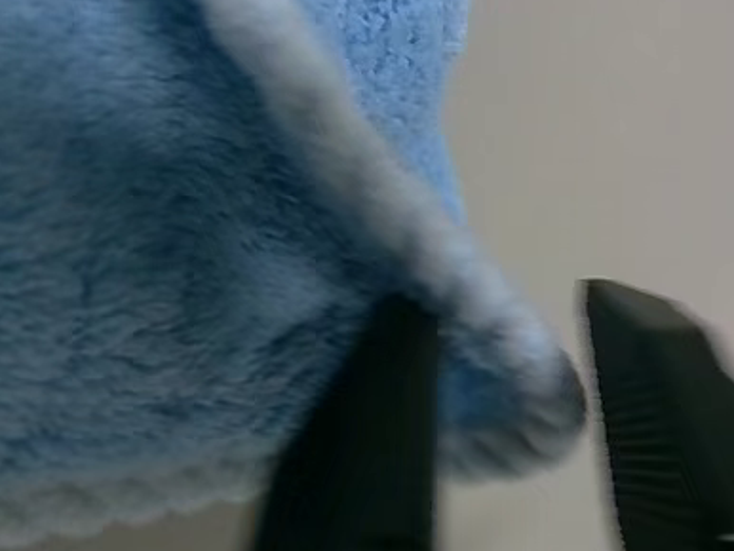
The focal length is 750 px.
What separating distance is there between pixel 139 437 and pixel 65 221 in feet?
0.083

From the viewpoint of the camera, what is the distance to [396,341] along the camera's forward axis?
7.4 centimetres

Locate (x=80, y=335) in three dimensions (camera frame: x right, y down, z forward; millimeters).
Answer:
(-28, 6, 77)

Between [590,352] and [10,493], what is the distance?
6.4cm

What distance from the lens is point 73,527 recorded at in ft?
0.286

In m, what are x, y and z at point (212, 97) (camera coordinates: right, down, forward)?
(-0.016, -0.018, 0.078)

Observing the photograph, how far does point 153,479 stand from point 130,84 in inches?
1.73

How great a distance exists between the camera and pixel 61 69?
0.236ft

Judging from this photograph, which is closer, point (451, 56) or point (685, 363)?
point (685, 363)

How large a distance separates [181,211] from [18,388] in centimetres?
2.3

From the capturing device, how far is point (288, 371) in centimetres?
8.6

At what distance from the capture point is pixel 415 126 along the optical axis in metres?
0.094

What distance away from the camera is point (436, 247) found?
0.081 meters

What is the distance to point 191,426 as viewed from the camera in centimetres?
8.6

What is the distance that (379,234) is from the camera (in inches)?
3.24

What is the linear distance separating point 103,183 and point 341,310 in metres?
0.028

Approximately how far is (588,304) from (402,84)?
0.035 m

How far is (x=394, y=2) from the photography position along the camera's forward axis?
0.091 m

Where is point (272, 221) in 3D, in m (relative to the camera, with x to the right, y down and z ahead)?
(-0.010, -0.006, 0.083)
